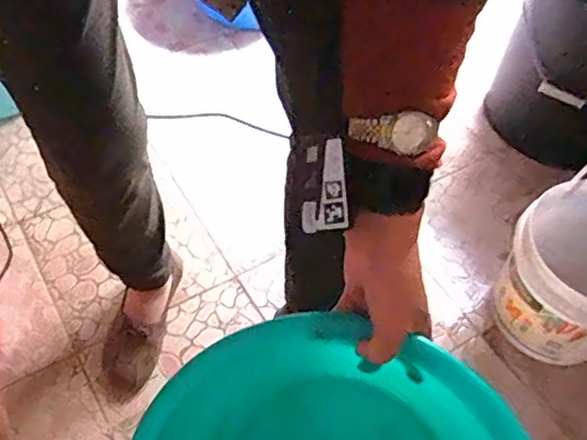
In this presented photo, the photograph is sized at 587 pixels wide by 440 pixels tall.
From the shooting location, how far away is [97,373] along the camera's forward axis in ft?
3.077

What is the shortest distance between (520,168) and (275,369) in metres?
0.908

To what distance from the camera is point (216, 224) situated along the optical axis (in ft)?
3.734

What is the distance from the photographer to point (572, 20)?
1.123 meters

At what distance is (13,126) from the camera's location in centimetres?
125.5

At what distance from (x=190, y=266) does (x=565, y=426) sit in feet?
2.362

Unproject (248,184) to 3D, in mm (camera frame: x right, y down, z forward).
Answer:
(-93, -69, 1178)

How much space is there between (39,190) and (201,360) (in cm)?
80.9

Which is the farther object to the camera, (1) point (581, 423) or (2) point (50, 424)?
(1) point (581, 423)

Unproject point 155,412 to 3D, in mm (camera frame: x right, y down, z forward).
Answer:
(-125, 174, 509)

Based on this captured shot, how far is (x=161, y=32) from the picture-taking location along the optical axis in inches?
59.63

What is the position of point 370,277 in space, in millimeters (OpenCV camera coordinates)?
(59, 46, 468)

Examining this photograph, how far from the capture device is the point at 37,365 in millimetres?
931

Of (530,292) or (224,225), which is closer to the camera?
(530,292)

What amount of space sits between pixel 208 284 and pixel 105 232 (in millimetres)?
321

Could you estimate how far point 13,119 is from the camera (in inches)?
49.70

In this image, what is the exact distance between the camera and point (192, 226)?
45.11 inches

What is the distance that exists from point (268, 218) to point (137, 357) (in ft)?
1.277

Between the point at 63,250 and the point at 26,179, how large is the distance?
0.206 meters

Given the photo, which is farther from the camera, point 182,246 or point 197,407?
point 182,246

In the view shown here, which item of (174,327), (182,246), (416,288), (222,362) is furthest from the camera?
(182,246)

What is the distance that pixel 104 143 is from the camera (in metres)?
0.613

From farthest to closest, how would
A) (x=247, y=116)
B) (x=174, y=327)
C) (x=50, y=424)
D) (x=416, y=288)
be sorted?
(x=247, y=116) → (x=174, y=327) → (x=50, y=424) → (x=416, y=288)
